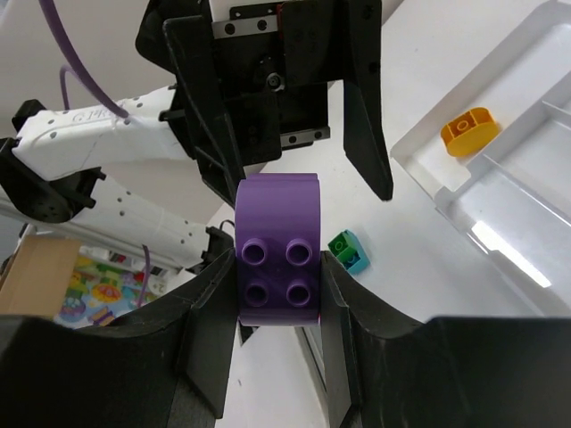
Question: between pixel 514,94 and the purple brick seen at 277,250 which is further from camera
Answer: pixel 514,94

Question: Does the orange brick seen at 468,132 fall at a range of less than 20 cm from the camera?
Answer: nope

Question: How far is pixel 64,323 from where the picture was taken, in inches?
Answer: 29.0 in

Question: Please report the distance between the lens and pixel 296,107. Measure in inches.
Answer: 10.0 in

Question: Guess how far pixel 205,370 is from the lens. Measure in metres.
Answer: 0.087 m

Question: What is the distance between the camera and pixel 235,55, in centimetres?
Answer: 21.8 cm

